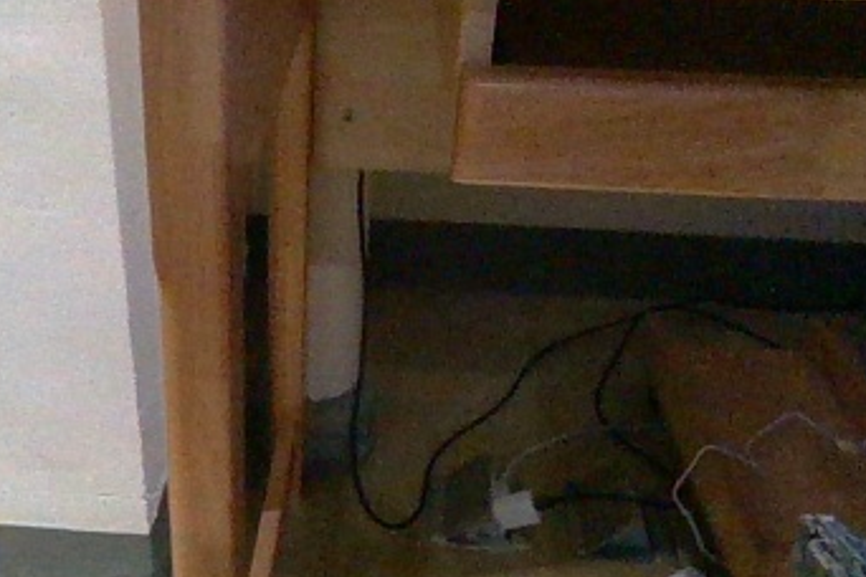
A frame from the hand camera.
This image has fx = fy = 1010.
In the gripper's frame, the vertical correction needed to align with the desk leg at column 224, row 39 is 3.3 cm down.
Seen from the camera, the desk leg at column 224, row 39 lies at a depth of 41.5 cm.
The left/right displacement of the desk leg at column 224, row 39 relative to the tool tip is 3.9 cm left.
